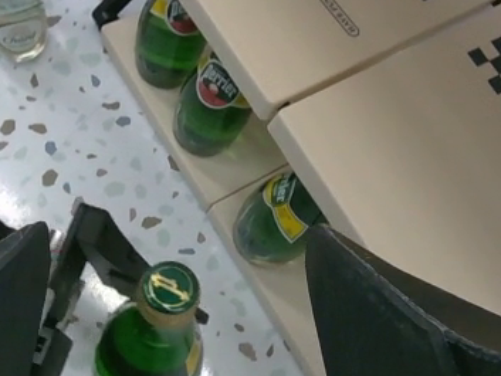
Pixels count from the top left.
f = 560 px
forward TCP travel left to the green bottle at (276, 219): 16.7 cm
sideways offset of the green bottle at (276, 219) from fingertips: right: 7.5 cm
